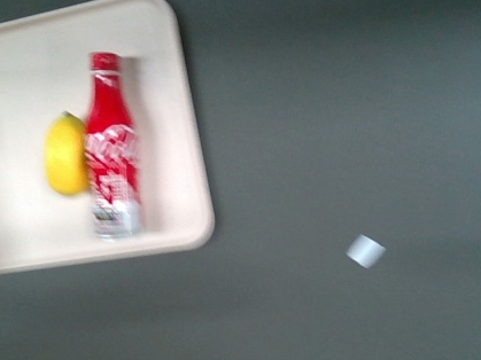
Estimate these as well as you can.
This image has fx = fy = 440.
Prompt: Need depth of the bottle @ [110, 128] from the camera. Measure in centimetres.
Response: roughly 43.0 centimetres

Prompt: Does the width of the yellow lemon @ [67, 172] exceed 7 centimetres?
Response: no

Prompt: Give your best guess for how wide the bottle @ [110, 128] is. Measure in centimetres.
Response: roughly 5.0 centimetres

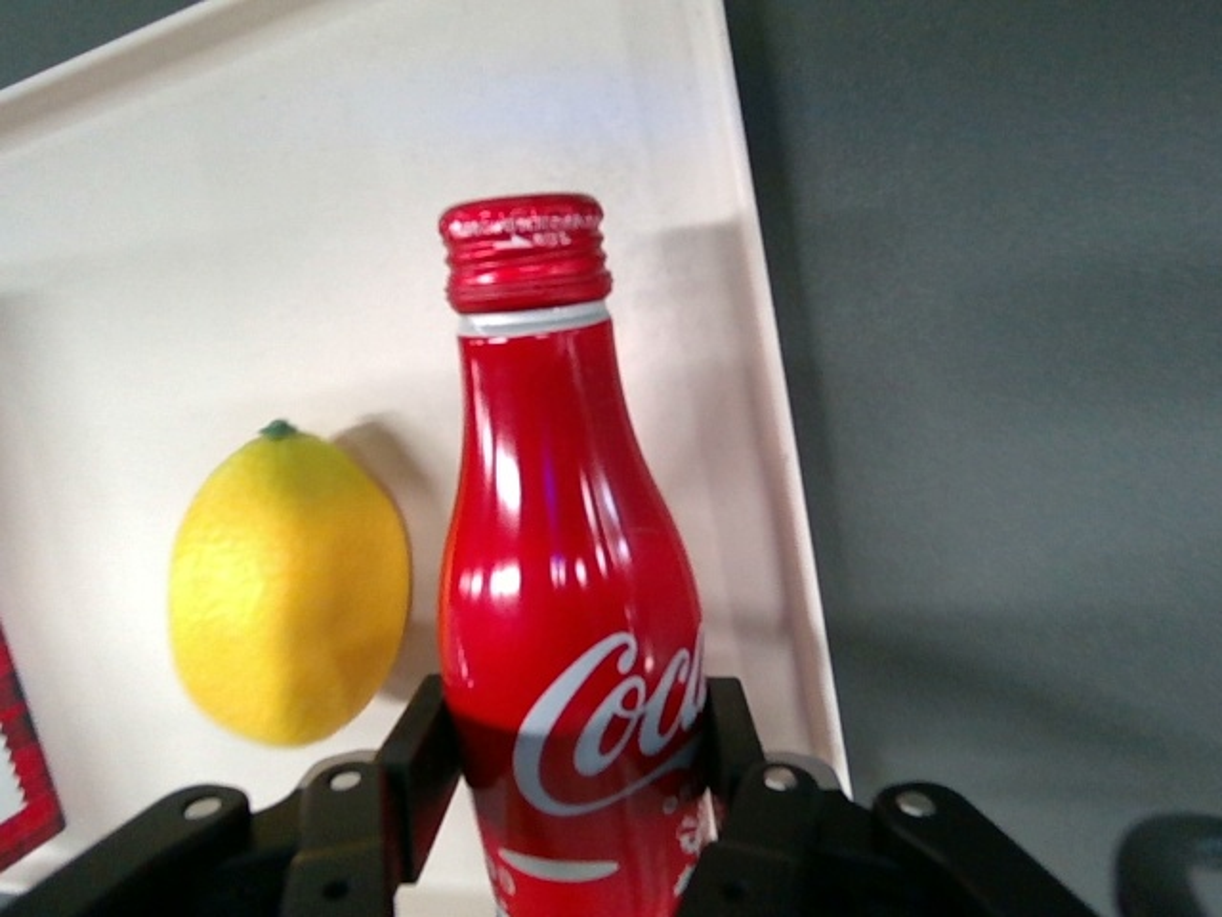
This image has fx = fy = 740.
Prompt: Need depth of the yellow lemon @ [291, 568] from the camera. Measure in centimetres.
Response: roughly 16.9 centimetres

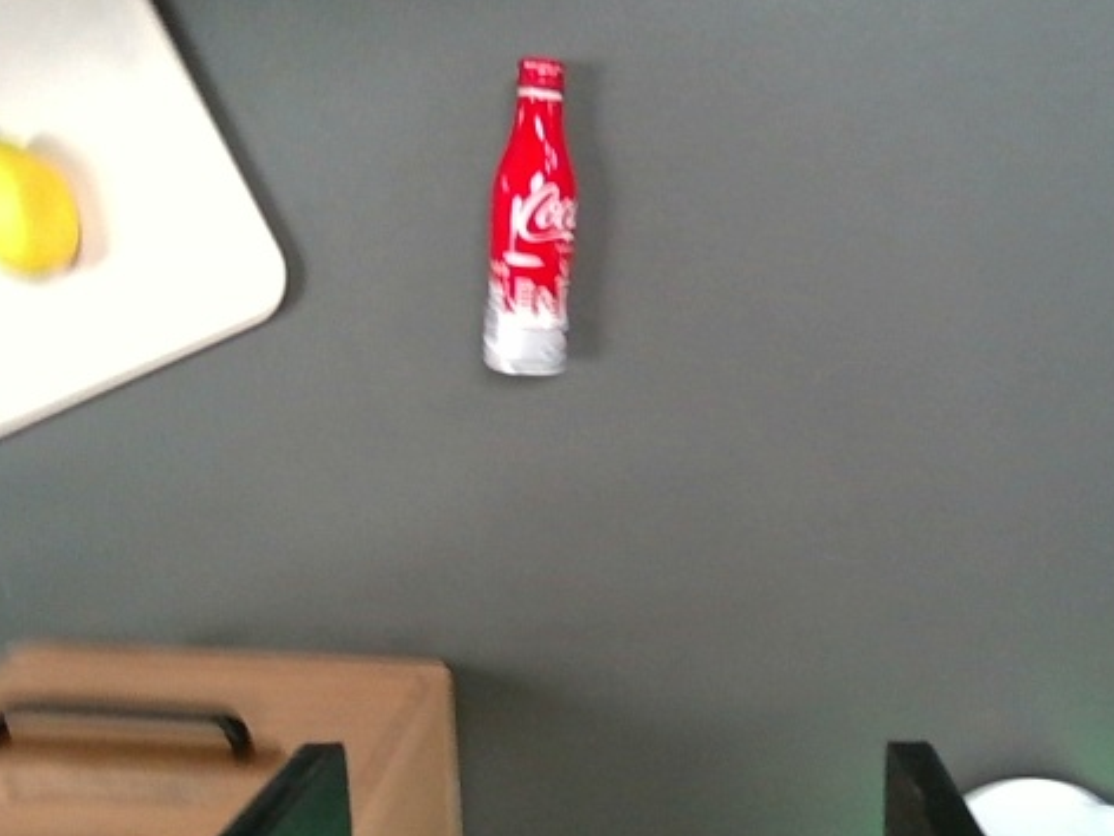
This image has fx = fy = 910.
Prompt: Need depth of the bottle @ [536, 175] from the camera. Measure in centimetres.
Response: roughly 52.7 centimetres

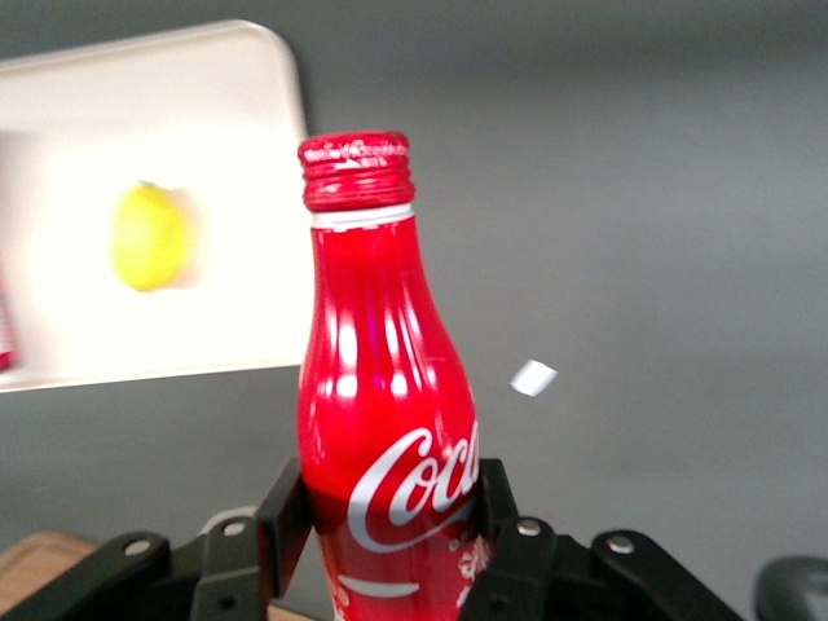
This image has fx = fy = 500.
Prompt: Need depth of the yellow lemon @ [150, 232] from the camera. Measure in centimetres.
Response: roughly 36.7 centimetres

